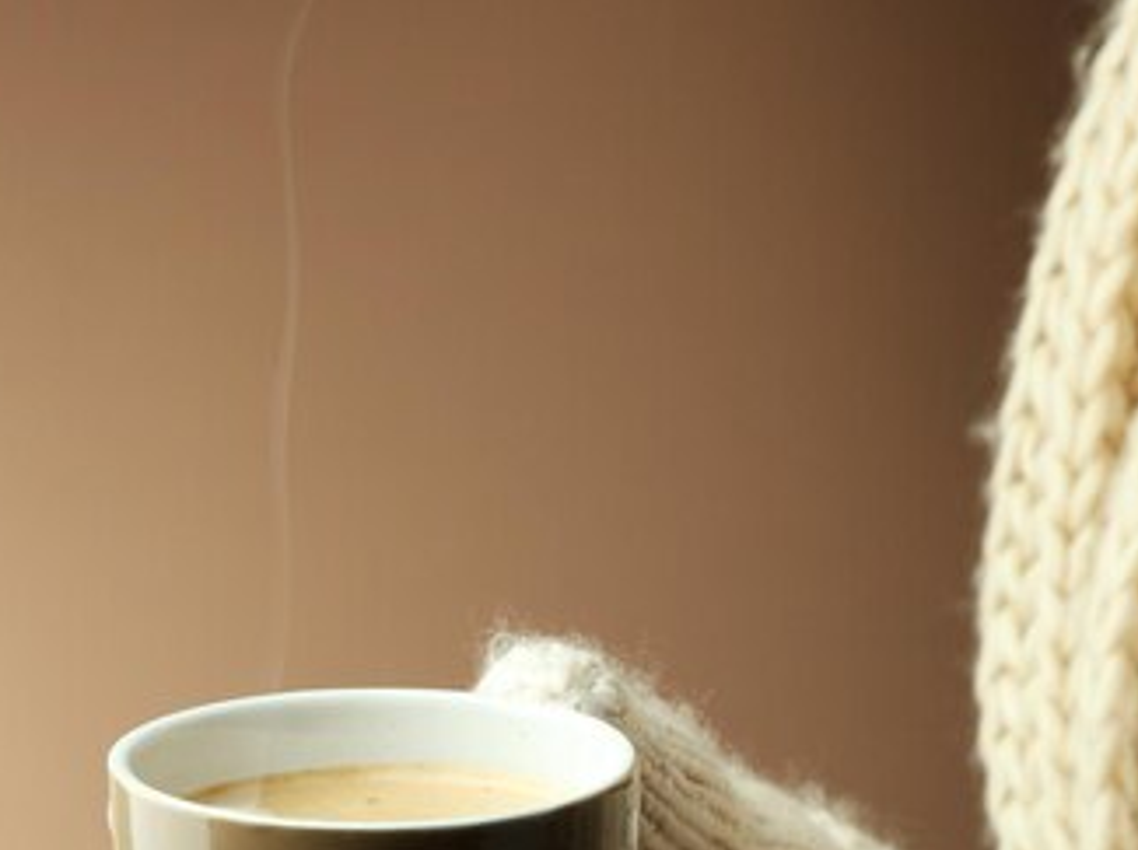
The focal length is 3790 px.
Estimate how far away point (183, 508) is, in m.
0.921
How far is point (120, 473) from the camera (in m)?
0.912
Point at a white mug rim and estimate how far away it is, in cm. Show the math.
Pixel: (372, 701)
Edges: (106, 757), (632, 750)
Size in pixels = sqrt((632 - 106)^2 + (757 - 750)^2) = 526 px
Physical size ≈ 8.5 cm
Distance from the camera = focal length * physical size / size in pixels = 3790 * 8.5 / 526 = 61.2 cm
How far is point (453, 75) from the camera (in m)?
0.928
